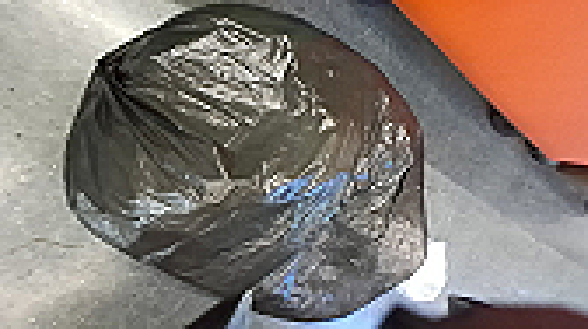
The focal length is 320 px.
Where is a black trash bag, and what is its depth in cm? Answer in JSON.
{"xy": [243, 169], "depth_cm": 22.5}
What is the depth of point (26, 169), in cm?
33.0
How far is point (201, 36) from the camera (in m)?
0.235
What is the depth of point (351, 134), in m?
0.270
